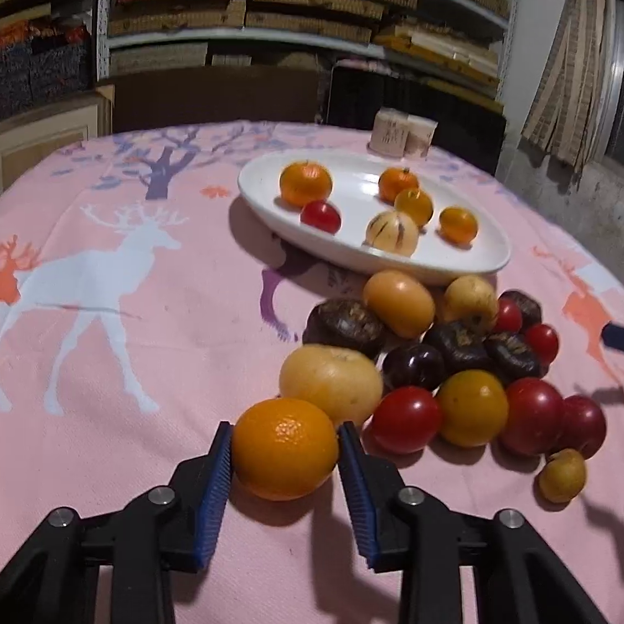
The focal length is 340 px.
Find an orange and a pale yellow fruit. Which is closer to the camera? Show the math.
Orange: pixel (285, 449), depth ~ 10.4 cm
Pale yellow fruit: pixel (338, 379), depth ~ 12.7 cm
Depths: 10.4 < 12.7
Closer: orange
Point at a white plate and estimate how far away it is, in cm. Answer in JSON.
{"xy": [423, 264], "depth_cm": 19.2}
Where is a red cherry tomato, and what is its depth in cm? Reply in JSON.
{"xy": [408, 417], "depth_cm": 13.2}
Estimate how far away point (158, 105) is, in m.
1.012
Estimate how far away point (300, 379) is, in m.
0.130
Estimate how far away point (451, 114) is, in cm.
118.6
